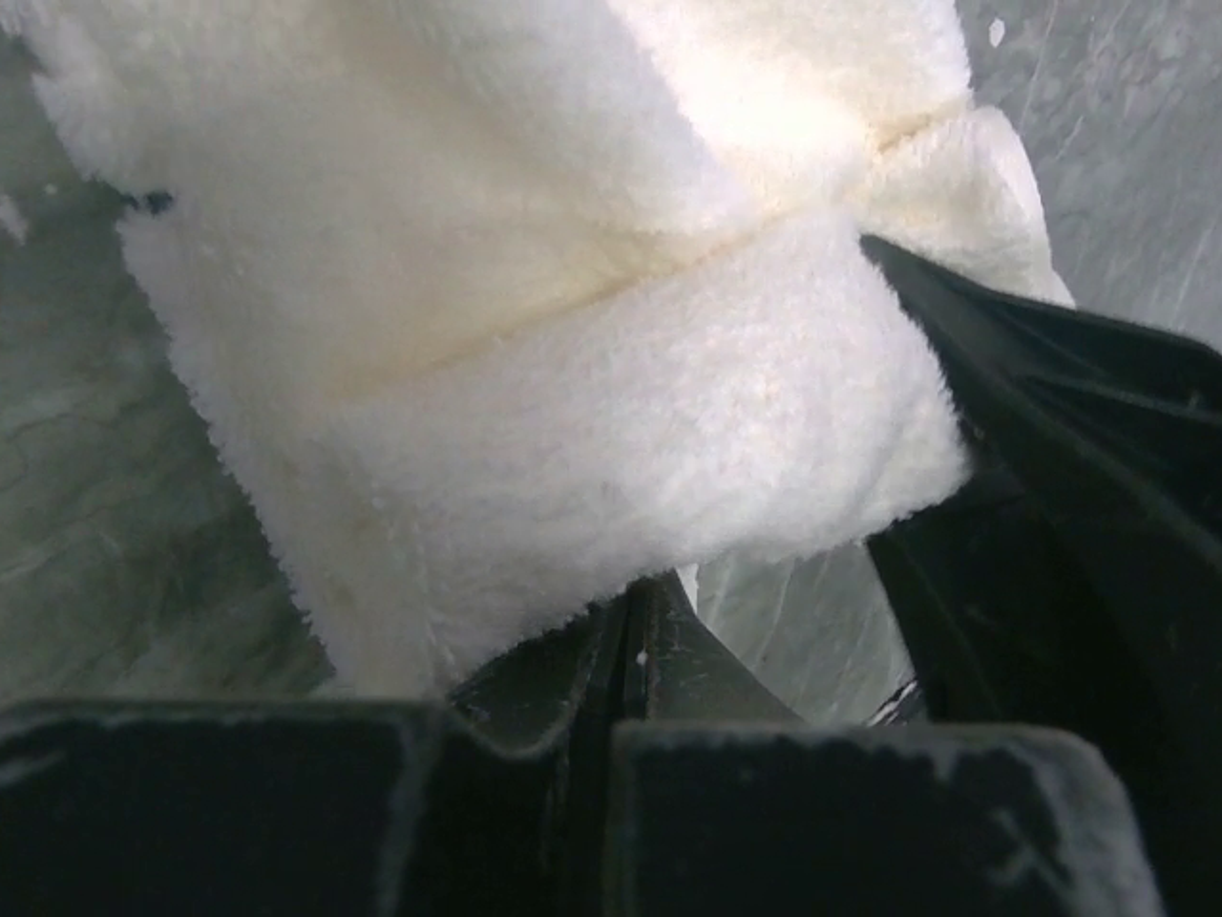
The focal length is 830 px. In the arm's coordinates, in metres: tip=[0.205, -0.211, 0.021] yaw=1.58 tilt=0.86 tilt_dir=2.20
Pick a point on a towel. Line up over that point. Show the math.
Towel: pixel (558, 367)
Where the gripper would land: (571, 520)
Error right in the picture ≈ -0.021 m
Error up in the picture ≈ 0.043 m
Picture right, in the arm's axes = (cos(yaw), sin(yaw)) = (cos(1.58), sin(1.58)) = (-0.009, 1.000)
Picture up, in the arm's axes = (-sin(yaw), cos(yaw)) = (-1.000, -0.009)
Move = error right × picture right + error up × picture up = -0.021 × (-0.009, 1.000) + 0.043 × (-1.000, -0.009) = (-0.043, -0.021) m
Goal = tip + move = (0.205, -0.211) + (-0.043, -0.021) = (0.162, -0.232) m
Distance to move = √((-0.043)² + (-0.021)²) = 0.048 m
Lined up to begin with (within 0.02 m)? 0.048 ≥ 0.02, so no
